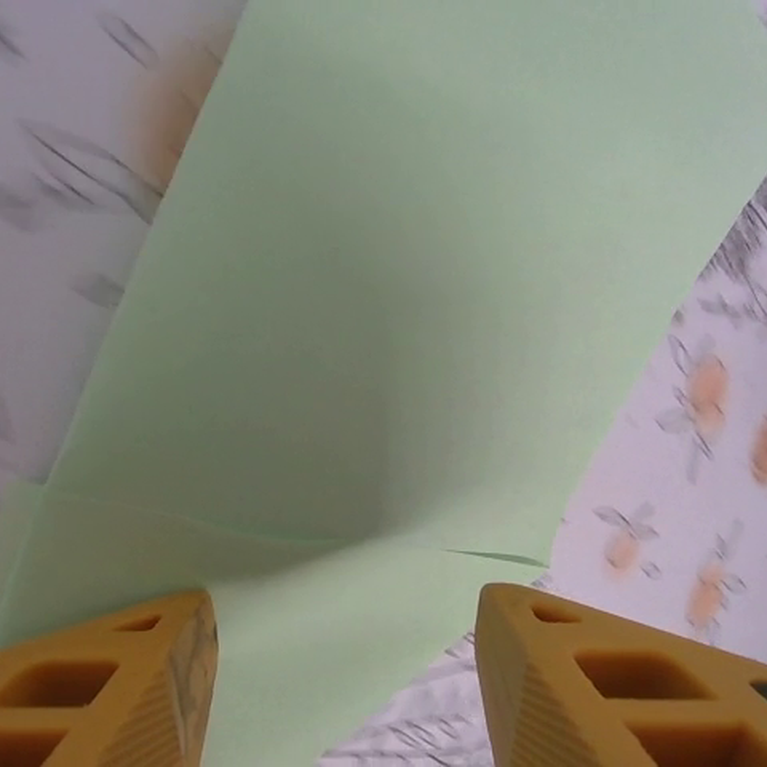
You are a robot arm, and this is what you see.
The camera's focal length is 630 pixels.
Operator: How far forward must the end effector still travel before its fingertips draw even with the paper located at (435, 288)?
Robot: 28 millimetres
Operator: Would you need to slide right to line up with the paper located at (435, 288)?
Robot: yes
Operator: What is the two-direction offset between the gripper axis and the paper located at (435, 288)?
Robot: 14 millimetres to the right / 42 millimetres up
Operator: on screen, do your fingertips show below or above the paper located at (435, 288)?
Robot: below
